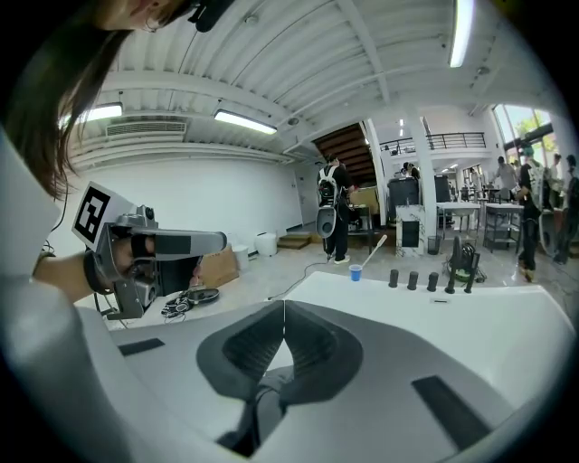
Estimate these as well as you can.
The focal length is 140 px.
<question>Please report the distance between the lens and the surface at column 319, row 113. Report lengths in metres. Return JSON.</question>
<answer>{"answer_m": 2.20}</answer>
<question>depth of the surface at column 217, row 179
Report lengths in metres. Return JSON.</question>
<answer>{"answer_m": 2.71}</answer>
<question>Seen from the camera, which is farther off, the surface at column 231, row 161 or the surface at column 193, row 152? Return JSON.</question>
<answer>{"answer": "surface at column 231, row 161"}</answer>
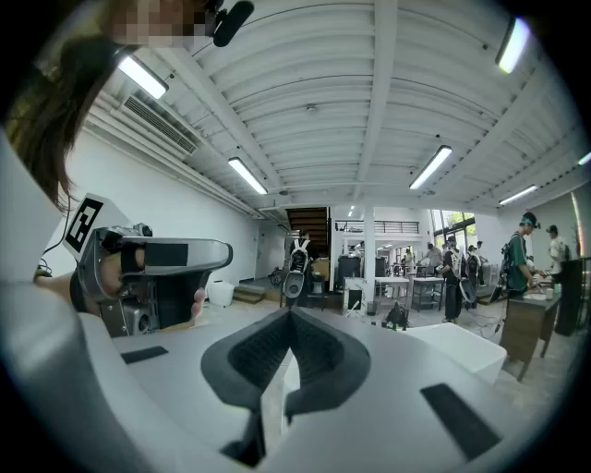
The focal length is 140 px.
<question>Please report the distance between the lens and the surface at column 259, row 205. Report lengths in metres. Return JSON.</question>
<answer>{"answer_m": 4.13}</answer>
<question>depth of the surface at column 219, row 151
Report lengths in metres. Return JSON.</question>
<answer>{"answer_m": 1.96}</answer>
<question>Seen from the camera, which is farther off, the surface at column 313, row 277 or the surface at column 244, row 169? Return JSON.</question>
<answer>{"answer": "surface at column 313, row 277"}</answer>
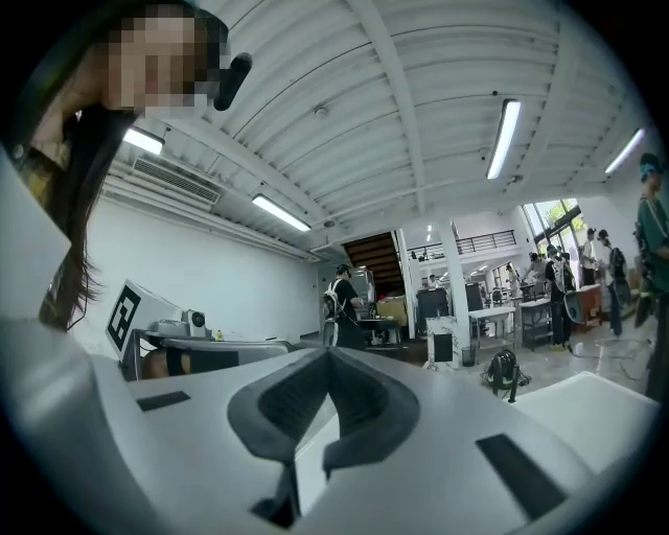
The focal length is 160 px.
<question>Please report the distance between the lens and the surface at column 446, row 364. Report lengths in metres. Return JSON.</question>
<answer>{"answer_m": 1.77}</answer>
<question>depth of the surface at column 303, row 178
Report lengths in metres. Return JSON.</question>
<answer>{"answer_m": 2.01}</answer>
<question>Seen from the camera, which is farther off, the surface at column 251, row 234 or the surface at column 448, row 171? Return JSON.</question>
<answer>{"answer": "surface at column 251, row 234"}</answer>
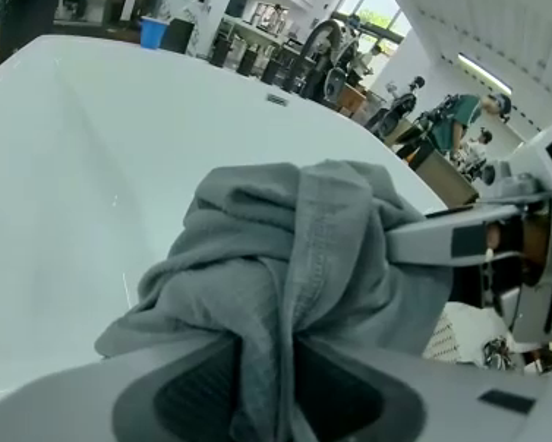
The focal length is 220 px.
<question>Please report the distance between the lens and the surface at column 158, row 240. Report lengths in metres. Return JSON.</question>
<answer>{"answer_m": 0.63}</answer>
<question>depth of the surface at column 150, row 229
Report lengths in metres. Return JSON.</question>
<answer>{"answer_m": 0.63}</answer>
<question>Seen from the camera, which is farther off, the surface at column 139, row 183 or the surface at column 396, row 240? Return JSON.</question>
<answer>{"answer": "surface at column 139, row 183"}</answer>
